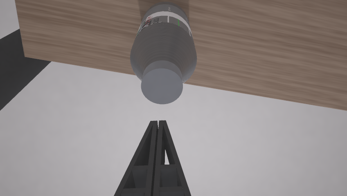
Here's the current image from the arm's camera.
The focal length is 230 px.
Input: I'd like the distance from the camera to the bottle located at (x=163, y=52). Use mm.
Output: About 172 millimeters.
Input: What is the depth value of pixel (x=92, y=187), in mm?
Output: About 1793 millimeters.
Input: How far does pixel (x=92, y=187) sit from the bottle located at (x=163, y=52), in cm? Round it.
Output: About 189 centimeters.
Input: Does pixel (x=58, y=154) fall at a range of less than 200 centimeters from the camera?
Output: Yes.
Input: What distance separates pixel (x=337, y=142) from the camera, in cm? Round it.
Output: About 155 centimeters.
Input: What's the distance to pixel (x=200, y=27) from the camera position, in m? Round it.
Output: About 0.29 meters.
